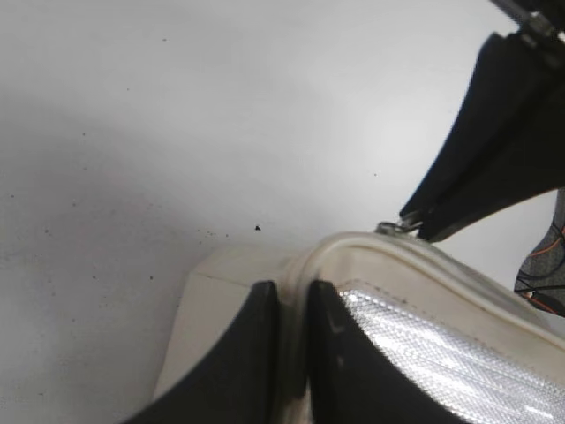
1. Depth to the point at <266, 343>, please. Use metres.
about 0.088 m
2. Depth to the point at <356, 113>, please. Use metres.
about 0.305 m
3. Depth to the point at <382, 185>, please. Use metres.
about 0.303 m
